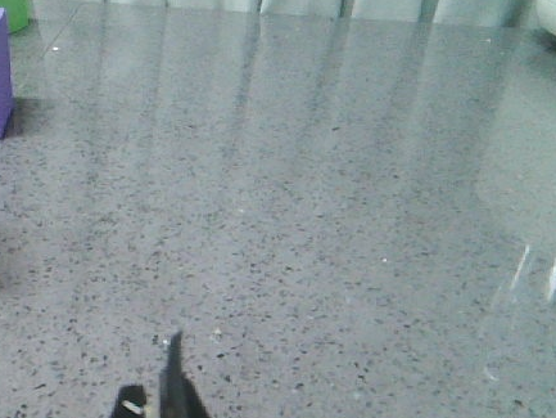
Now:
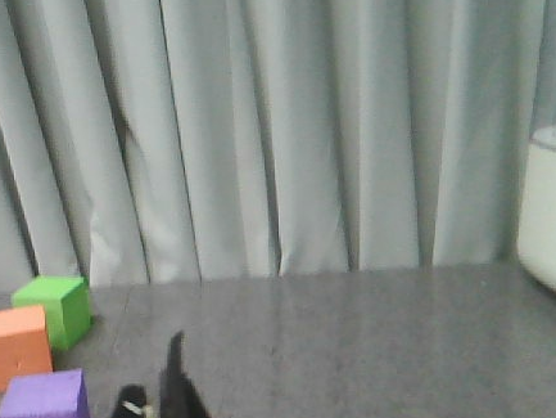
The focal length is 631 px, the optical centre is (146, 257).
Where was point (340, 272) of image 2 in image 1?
[329, 16]
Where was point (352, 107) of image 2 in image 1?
out of view
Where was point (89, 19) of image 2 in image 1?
out of view
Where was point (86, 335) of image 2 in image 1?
[21, 30]
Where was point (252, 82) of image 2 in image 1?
out of view
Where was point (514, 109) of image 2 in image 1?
out of view
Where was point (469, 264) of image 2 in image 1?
[473, 27]
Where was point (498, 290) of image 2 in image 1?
[504, 48]
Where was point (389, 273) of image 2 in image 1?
[384, 24]
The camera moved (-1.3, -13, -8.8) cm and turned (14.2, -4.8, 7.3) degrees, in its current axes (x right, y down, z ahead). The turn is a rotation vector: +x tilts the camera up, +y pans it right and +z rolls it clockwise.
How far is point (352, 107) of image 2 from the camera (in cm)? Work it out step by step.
Match in image 1: out of view, so can't triangulate
Depth ≈ 74.6 cm
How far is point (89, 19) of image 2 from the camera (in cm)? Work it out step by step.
Match in image 1: out of view, so can't triangulate
Depth ≈ 75.0 cm
